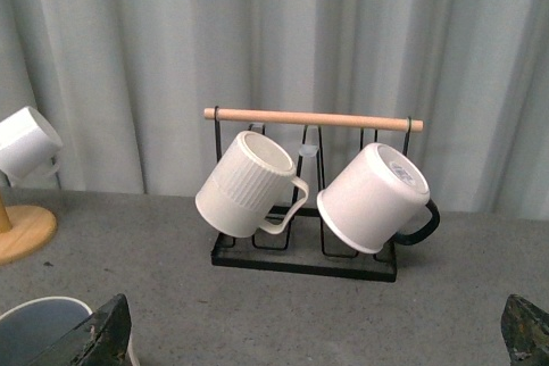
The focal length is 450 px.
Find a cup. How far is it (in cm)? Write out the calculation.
Position in the image: (252, 175)
Edge pixels: (226, 233), (284, 150)
Apparent size = sqrt((284 - 226)**2 + (233 - 150)**2) = 101 px
Actual size ~ 11.4 cm
Depth = focal length * actual size / apparent size = 450 * 11.4 / 101 = 50.8 cm
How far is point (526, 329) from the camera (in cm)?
9.0
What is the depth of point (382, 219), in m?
0.464
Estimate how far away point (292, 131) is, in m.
0.564
